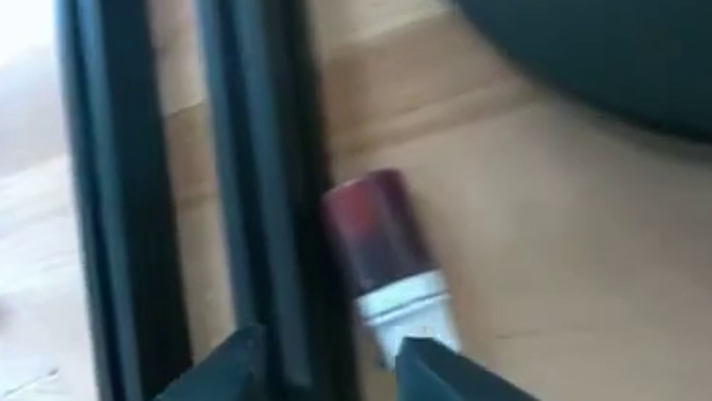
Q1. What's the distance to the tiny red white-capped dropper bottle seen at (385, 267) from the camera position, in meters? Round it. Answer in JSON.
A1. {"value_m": 0.13}

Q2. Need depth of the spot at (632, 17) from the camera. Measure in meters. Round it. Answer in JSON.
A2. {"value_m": 0.10}

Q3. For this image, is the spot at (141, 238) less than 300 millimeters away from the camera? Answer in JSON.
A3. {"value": true}

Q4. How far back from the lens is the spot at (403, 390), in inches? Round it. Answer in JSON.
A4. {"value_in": 4}

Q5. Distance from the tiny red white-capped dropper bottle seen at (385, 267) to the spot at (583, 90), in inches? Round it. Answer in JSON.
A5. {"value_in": 2}

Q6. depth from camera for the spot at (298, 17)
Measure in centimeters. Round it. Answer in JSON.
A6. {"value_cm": 15}

